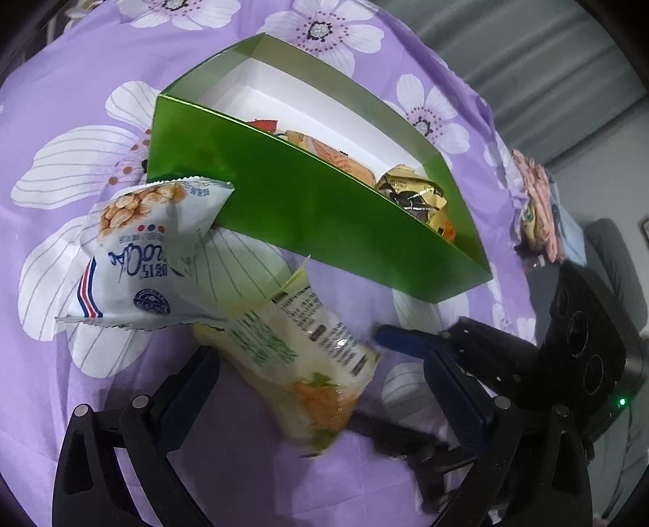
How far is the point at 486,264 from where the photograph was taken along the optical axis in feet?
0.654

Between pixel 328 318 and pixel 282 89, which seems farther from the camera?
pixel 282 89

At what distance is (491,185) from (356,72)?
416 millimetres

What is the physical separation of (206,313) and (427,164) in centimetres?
33.4

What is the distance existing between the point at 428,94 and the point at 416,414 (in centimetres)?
57.2

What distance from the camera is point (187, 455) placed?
3.03 inches

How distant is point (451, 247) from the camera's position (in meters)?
0.150

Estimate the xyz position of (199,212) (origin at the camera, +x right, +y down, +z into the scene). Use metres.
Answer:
(-0.053, -0.028, 0.097)

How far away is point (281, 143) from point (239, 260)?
0.237 ft

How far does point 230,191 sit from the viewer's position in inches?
4.27

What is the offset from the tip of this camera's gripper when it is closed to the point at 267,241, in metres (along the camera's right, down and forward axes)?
(-0.034, -0.057, 0.022)

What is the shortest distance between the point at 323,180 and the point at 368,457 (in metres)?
0.162

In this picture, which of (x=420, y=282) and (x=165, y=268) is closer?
(x=165, y=268)

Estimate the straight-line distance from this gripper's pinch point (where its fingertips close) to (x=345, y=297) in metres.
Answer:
0.051

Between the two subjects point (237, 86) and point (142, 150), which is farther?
point (237, 86)

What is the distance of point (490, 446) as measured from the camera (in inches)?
1.74

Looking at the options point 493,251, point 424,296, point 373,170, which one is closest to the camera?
point 424,296

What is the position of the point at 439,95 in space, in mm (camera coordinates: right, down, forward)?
(256, -398, 395)

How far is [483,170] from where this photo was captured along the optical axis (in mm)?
479

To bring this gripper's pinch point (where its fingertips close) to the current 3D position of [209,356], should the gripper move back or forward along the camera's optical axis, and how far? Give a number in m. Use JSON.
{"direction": "back", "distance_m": 0.037}

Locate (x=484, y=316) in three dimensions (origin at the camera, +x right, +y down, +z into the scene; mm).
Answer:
(257, 63, 331)

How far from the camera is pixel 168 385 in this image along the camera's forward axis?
0.070 metres

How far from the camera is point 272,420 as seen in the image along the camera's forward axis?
0.108 metres

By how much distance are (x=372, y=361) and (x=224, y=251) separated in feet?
0.332

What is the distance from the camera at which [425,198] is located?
166 mm

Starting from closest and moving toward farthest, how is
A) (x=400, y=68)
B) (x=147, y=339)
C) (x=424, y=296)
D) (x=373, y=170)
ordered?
(x=147, y=339), (x=424, y=296), (x=373, y=170), (x=400, y=68)

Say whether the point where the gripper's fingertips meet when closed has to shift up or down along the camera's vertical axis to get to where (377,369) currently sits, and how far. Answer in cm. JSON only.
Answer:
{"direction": "down", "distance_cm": 3.0}
